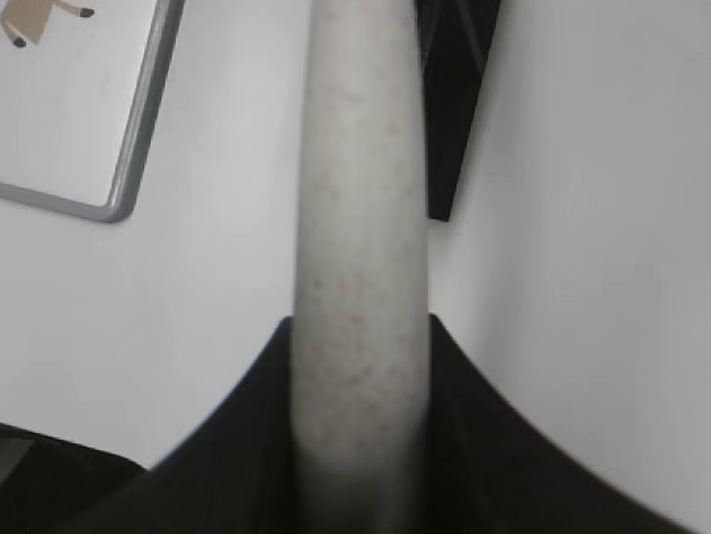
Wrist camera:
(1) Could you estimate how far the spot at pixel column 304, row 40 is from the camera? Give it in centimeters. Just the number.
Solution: 33.8
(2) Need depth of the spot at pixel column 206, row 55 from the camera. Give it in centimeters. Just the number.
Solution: 34.1
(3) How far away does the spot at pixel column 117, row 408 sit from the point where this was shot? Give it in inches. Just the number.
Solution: 13.9
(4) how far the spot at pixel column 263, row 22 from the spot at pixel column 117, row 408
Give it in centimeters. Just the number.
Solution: 22.0
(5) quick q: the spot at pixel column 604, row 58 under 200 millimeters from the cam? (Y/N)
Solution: N
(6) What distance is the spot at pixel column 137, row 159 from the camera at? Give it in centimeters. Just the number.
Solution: 34.2
